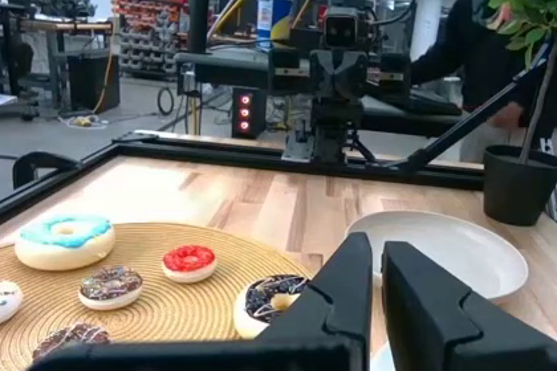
**Question:** Hit the light blue donut at [39, 233] from its left side, as seen in the image: would it move toward the picture's middle?
**Answer:** yes

**Question:** Going left to right through the image, is the light blue donut at [39, 233] the first of the dark chocolate donut at [283, 282] and the light blue donut at [39, 233] you would count?
**Answer:** yes

**Question:** To have a horizontal scan of the image reach the dark chocolate donut at [283, 282] before the pale donut at [62, 243], should it begin at the right or left edge?
**Answer:** right

